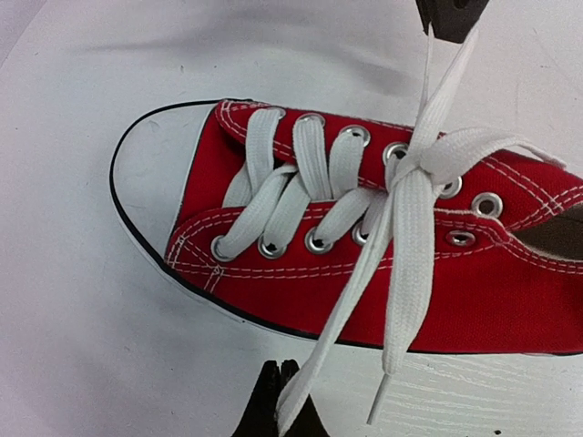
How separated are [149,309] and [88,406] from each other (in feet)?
0.28

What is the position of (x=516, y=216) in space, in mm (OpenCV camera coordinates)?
(68, 1, 73)

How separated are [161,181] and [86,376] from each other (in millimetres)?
137

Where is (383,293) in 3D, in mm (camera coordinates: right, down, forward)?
(34, 28, 100)

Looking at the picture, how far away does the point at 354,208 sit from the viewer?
0.310 ft

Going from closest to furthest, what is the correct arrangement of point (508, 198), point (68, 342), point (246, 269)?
point (508, 198) < point (246, 269) < point (68, 342)

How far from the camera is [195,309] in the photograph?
14.1cm

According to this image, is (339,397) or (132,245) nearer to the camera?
(339,397)

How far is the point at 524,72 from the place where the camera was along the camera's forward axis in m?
0.14

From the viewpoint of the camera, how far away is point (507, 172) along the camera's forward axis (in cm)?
7.2

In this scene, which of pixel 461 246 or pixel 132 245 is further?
pixel 132 245

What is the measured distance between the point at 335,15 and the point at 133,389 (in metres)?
0.25

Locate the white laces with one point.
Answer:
(405,237)

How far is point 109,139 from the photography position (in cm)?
17.7

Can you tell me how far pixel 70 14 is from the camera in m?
0.24

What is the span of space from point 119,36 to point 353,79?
19.6cm

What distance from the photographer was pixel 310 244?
103 mm

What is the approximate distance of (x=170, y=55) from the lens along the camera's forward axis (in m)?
0.18
